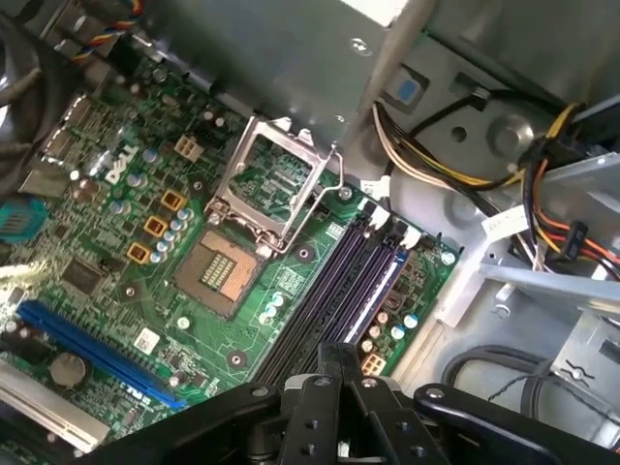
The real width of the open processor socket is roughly 4.0 cm.
